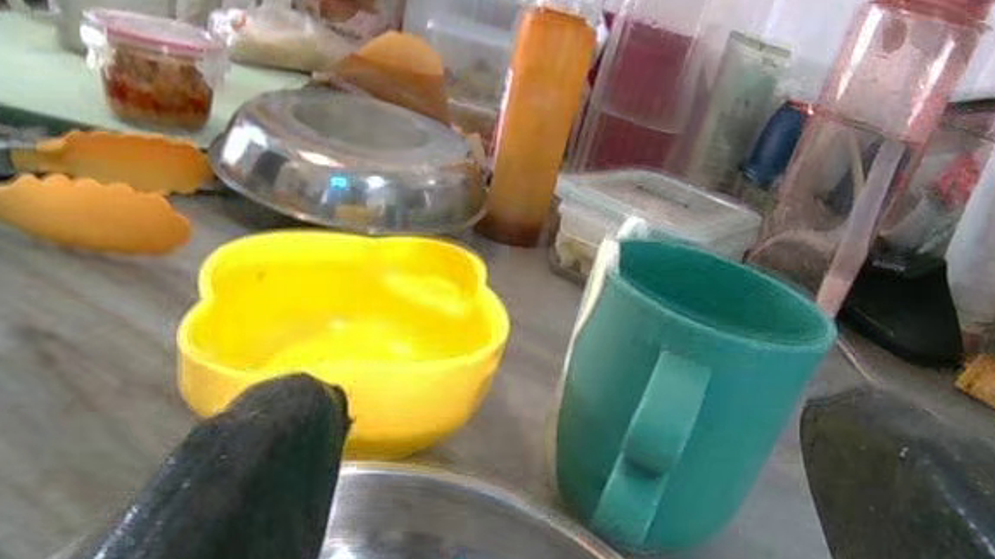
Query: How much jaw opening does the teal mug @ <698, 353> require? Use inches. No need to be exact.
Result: I'd put it at 3 in.
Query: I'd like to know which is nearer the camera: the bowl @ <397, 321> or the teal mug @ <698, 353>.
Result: The teal mug sits closer.
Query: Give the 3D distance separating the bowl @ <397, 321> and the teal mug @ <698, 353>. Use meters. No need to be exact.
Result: Best guess: 0.14 m.
